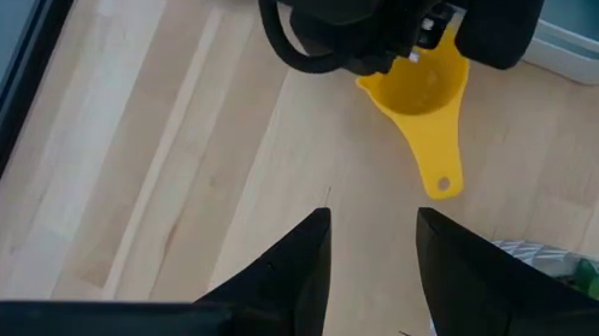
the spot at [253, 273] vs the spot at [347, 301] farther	the spot at [347, 301]
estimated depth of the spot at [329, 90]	35 cm
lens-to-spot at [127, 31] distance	40 cm
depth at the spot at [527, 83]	31 cm
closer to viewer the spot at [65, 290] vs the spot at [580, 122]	the spot at [580, 122]
